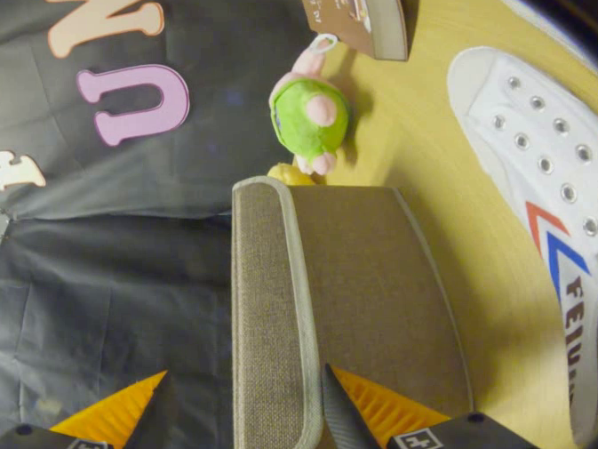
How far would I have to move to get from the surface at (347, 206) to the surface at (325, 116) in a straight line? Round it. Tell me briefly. About 0.15 m apart.
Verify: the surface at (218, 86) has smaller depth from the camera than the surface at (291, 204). no
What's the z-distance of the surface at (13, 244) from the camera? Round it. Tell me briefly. I'd estimate 0.83 m.
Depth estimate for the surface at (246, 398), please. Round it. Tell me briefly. The camera is 0.12 m from the surface at (246, 398).
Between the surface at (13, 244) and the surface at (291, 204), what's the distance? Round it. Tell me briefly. My estimate is 1.39 m.
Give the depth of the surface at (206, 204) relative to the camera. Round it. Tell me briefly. Maybe 1.04 m.
